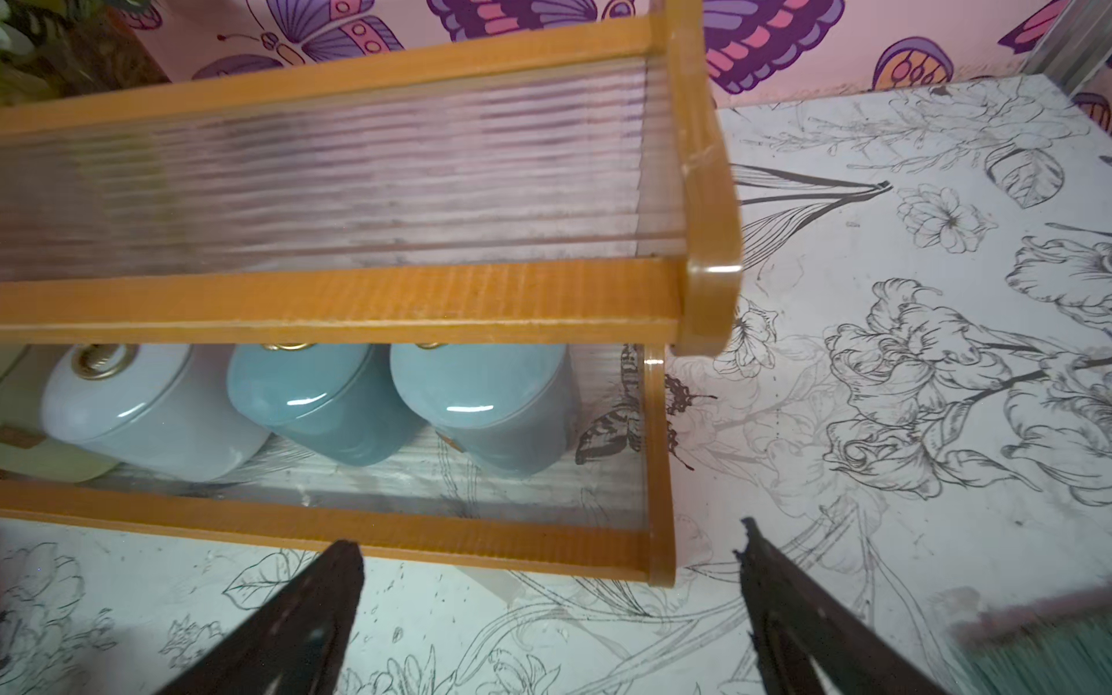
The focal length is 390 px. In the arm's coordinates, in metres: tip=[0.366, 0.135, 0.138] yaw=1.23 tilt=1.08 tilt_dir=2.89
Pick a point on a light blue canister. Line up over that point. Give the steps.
Light blue canister: at (314, 392)
Going straight down, the gripper lands at: (590, 601)
Offset right in the image ≈ -0.114 m
Offset up in the image ≈ 0.070 m
Image right, in the arm's axes = (cos(yaw), sin(yaw)) = (cos(1.23), sin(1.23)) = (0.334, 0.942)
Image up, in the arm's axes = (-sin(yaw), cos(yaw)) = (-0.942, 0.334)
Move = offset right · image right + offset up · image up = -0.114 · (0.334, 0.942) + 0.070 · (-0.942, 0.334) = (-0.104, -0.084) m
New position = tip + move = (0.366, 0.135) + (-0.104, -0.084) = (0.262, 0.051) m
Distance to move = √((-0.104)² + (-0.084)²) = 0.134 m
Already lined up (within 0.02 m)? 0.134 ≥ 0.02, so no
